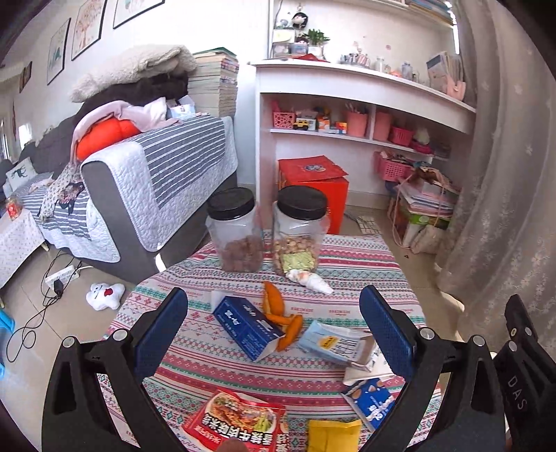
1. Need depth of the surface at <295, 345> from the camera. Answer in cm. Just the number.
31.0
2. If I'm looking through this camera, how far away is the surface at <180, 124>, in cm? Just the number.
61.1
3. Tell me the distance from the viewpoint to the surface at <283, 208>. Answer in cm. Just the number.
36.0
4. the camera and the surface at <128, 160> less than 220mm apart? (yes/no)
No
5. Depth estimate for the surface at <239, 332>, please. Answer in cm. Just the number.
28.3
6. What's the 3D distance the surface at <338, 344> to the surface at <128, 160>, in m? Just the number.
0.568
